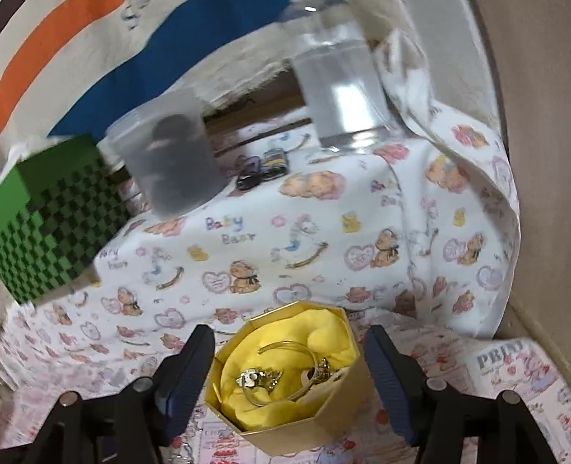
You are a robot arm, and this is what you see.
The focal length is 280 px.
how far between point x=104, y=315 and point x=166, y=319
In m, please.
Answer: 0.085
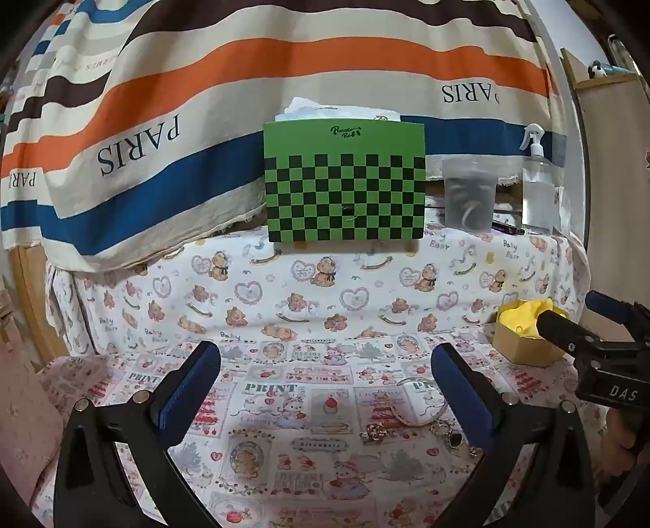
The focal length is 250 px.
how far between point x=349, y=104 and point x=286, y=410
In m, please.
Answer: 0.399
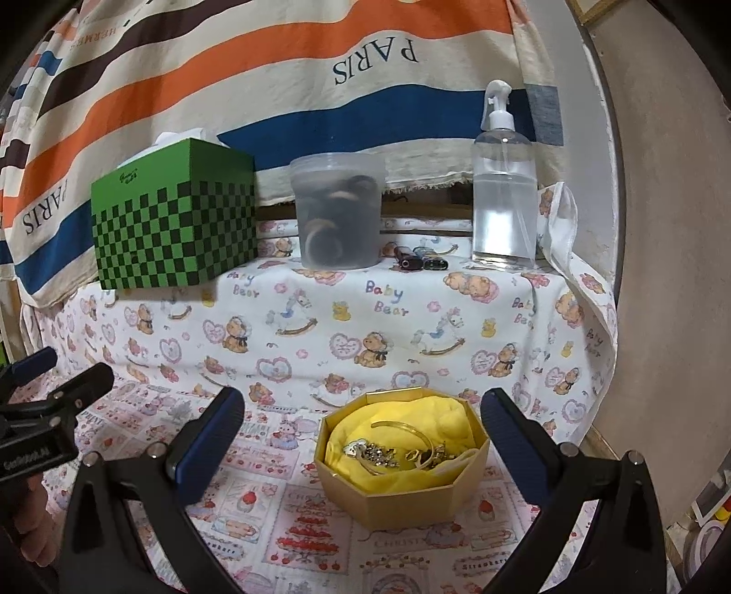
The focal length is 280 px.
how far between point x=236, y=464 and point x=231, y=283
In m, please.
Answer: 0.162
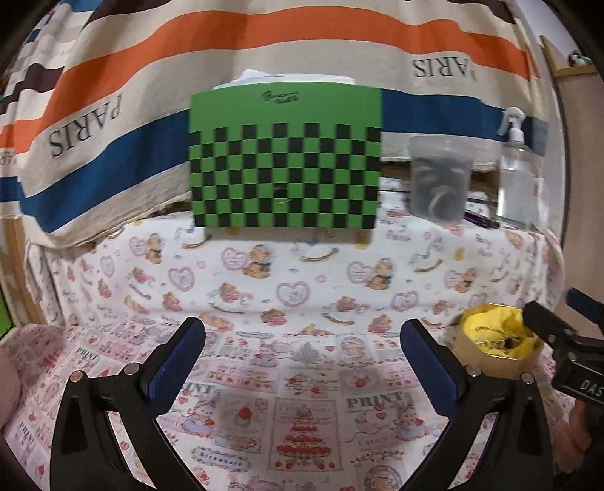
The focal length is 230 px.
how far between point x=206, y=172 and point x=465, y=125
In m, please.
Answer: 0.357
